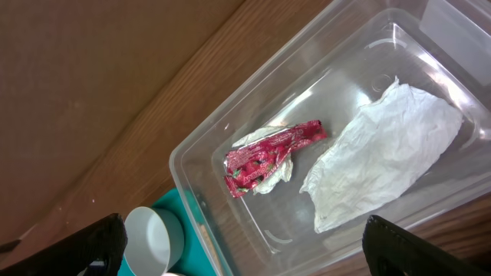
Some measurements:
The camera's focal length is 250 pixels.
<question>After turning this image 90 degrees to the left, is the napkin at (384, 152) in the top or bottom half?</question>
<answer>Top.</answer>
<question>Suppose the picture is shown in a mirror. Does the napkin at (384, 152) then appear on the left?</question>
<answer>Yes.</answer>
